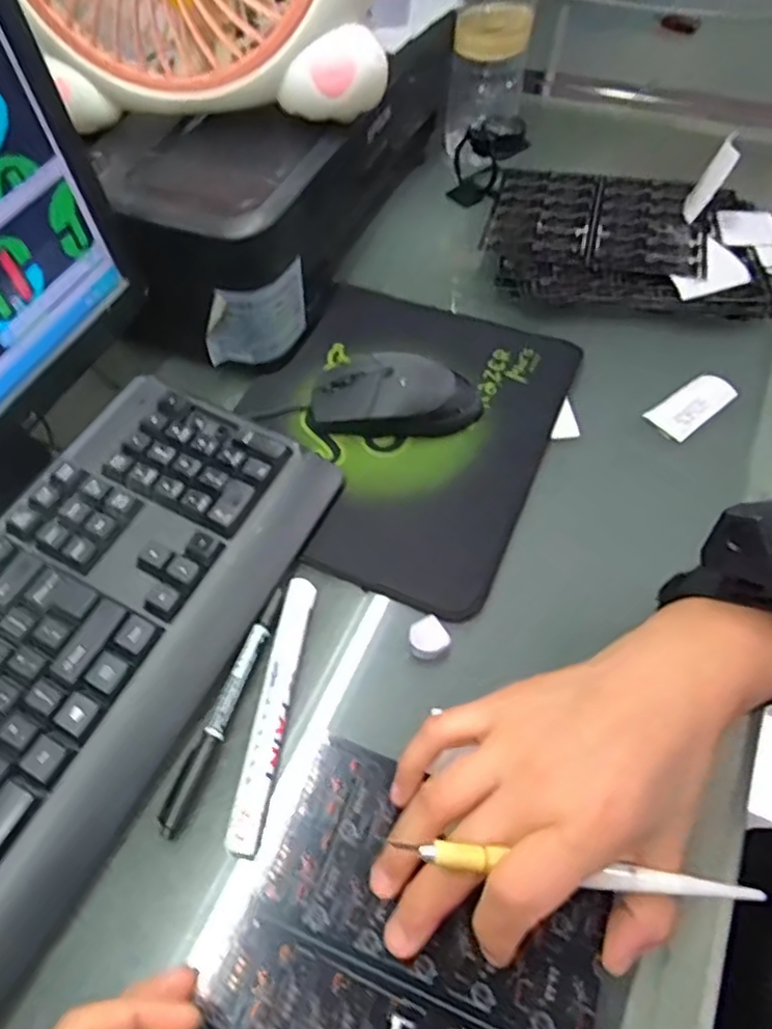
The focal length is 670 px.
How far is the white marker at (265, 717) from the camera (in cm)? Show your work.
Opposite edges: (305, 579), (238, 857)
Actual span parallel to the image plane ≈ 15.0 cm
Span in the image = √((305 - 238)² + (857 - 579)²) = 286 px
Distance = focal length × actual span / span in the image = 670 × 15.0 / 286 = 35.1 cm
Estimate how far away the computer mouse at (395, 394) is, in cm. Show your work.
Opposite edges: (310, 394), (480, 394)
Actual span parallel to the image plane ≈ 11.6 cm
Span in the image = 480 - 310 = 170 px
Distance = focal length × actual span / span in the image = 670 × 11.6 / 170 = 45.7 cm
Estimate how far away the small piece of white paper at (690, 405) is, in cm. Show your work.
Opposite edges: (659, 431), (722, 378)
Actual span parallel to the image plane ≈ 5.6 cm
Span in the image = √((722 - 659)² + (431 - 378)²) = 82 px
Distance = focal length × actual span / span in the image = 670 × 5.6 / 82 = 45.8 cm
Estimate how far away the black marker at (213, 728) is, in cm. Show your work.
Opposite edges: (281, 589), (161, 834)
Actual span parallel to the image plane ≈ 14.6 cm
Span in the image = √((281 - 161)² + (834 - 589)²) = 273 px
Distance = focal length × actual span / span in the image = 670 × 14.6 / 273 = 35.8 cm
